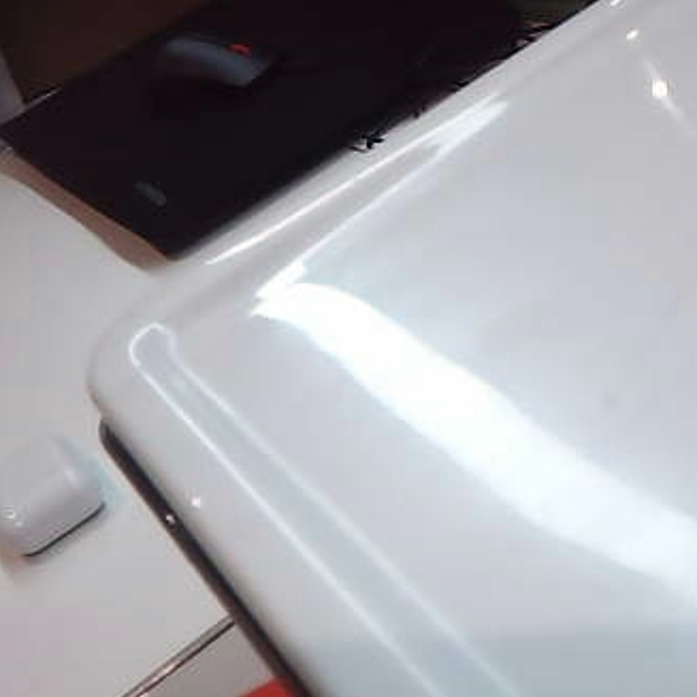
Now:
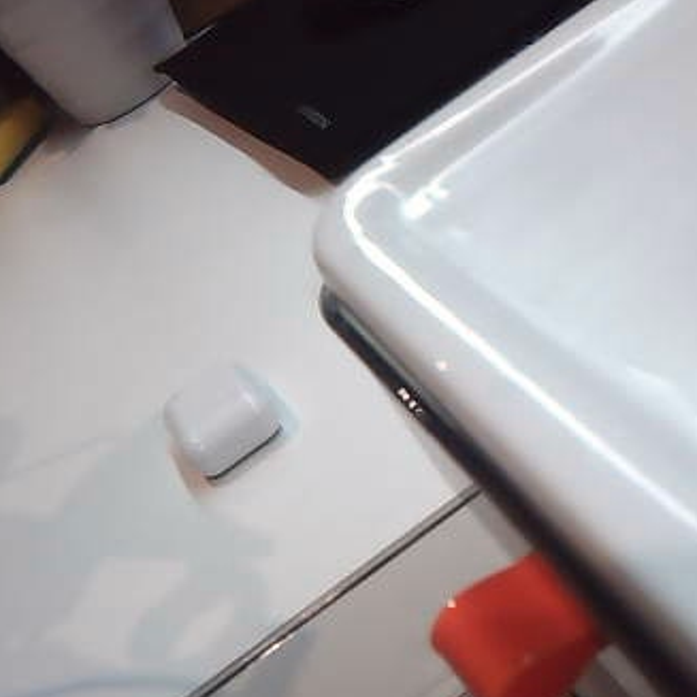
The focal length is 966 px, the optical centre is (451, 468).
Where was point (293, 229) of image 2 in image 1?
[122, 302]
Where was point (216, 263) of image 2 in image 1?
[45, 334]
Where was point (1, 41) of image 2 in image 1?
out of view
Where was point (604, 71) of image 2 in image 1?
[368, 229]
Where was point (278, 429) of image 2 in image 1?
[101, 505]
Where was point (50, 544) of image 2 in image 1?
out of view
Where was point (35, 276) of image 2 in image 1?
out of view
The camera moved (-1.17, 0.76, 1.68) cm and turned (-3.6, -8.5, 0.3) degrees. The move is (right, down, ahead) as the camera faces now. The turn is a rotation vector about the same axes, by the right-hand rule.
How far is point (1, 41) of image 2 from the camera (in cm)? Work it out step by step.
Same point in image 1: out of view, so can't triangulate
Estimated depth ≈ 81.1 cm
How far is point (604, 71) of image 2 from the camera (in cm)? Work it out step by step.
Same point in image 1: (368, 229)
Lens distortion: small
With the camera's turn undone = (368, 229) rotated by (3.6, 8.5, -0.3) degrees = (510, 164)
Disparity in x = 510 − 604 = -94 px
Pixels from centre = 510 − 451 = 59 px
Depth = (focal length × move right − pixels from centre × move ahead) ÷ disparity = (966 × (-1.17) − 59 × 1.68) ÷ (-94) = (-1130.22 − 99.12) ÷ (-94) = -1229.34 ÷ (-94) = 13.1 cm
